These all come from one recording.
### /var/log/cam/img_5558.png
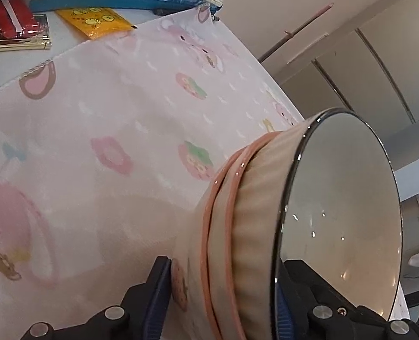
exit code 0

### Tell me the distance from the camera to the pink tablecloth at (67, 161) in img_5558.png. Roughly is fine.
About 12 centimeters.

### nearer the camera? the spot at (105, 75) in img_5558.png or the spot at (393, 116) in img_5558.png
The spot at (105, 75) in img_5558.png, it seems.

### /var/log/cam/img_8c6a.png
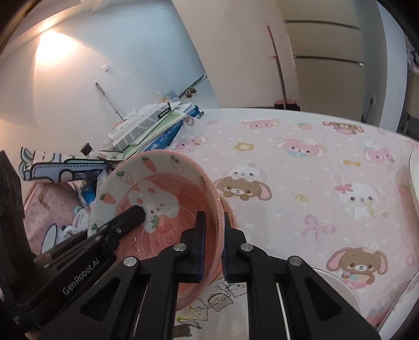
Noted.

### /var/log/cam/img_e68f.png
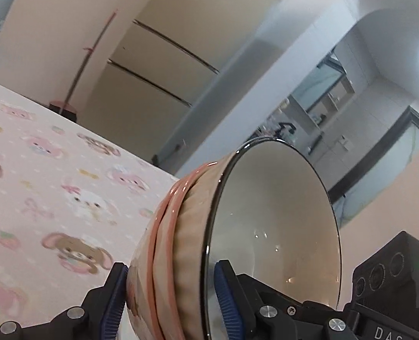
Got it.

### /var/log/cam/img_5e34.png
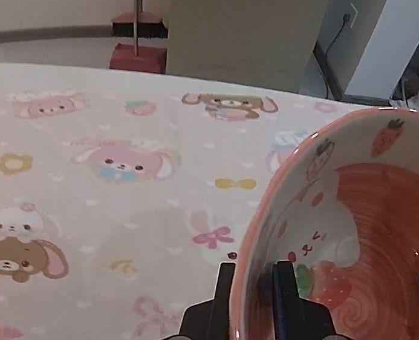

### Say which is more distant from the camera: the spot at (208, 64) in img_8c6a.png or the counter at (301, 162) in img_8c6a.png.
The spot at (208, 64) in img_8c6a.png sits farther back.

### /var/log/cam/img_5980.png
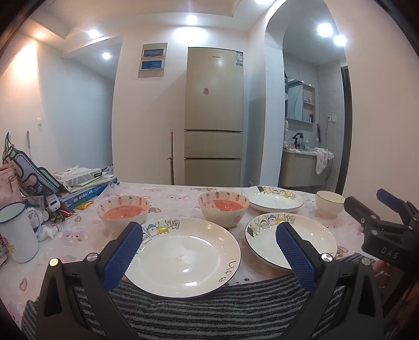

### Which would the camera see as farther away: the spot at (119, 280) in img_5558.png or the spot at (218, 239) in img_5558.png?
The spot at (119, 280) in img_5558.png is more distant.

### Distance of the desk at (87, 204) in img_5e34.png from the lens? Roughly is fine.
Roughly 29 centimeters.

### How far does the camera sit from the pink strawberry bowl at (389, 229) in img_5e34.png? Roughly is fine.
About 14 centimeters from the camera.

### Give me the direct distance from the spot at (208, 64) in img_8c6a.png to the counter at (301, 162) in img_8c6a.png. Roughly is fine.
Close to 165 centimeters.

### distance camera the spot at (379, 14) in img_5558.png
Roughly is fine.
It's about 77 centimeters away.

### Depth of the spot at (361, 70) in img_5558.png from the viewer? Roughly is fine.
Estimated at 94 centimeters.

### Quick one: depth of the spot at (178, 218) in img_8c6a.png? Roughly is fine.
Around 15 centimeters.

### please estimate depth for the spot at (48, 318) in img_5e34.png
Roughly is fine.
It's 22 centimeters away.

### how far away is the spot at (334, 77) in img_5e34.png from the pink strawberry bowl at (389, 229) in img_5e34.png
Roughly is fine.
162 centimeters or so.

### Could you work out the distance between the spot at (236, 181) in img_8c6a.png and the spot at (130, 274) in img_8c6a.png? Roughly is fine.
roughly 21 centimeters

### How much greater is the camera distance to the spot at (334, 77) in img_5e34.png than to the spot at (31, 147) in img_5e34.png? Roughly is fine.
About 129 centimeters.

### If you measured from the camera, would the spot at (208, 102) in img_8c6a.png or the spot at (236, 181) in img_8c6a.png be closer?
It looks like the spot at (236, 181) in img_8c6a.png is nearer.

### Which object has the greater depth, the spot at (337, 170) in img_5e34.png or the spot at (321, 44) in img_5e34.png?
It's the spot at (321, 44) in img_5e34.png.

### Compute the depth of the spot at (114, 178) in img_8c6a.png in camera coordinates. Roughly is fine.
It's 13 centimeters away.

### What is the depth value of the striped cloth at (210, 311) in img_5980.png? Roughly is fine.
I'd say 13 centimeters.

